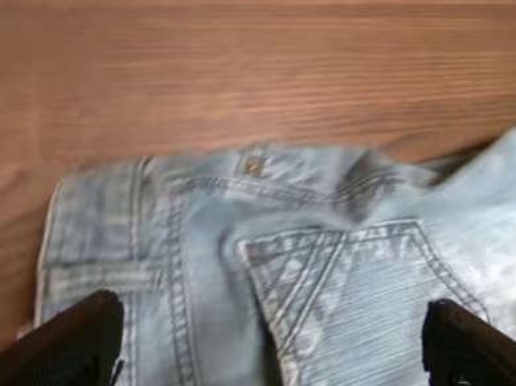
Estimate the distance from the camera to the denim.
It's about 229mm away.
